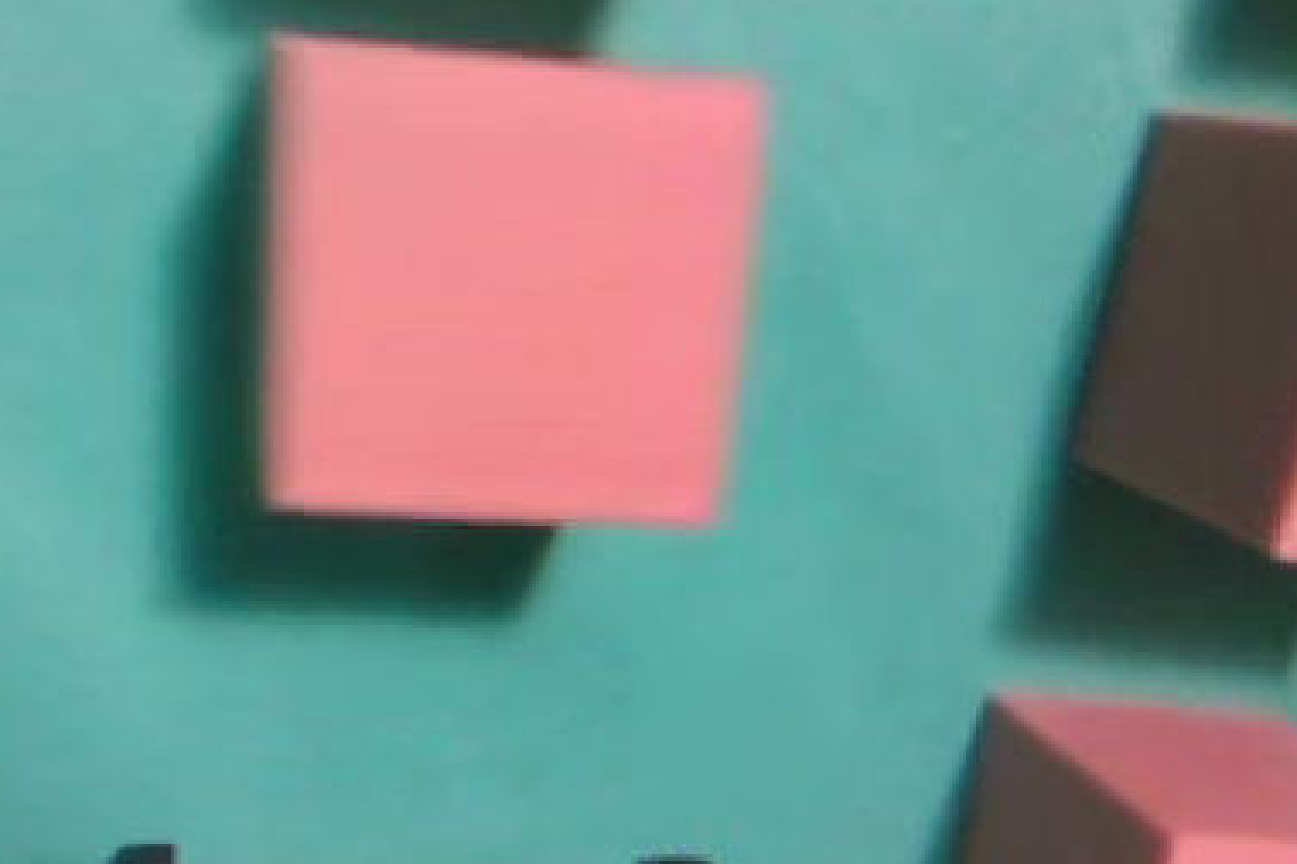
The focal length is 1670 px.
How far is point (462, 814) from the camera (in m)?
0.155
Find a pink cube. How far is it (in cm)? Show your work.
Pixel: (506, 237)
Opposite edges: (269, 273), (750, 298)
Size in pixels = √((750 − 269)² + (298 − 273)²) = 482 px
Real size ≈ 3.3 cm
Distance = focal length × real size ÷ size in pixels = 1670 × 3.3 ÷ 482 = 11.4 cm
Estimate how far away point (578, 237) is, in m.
0.114
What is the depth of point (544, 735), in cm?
15.4
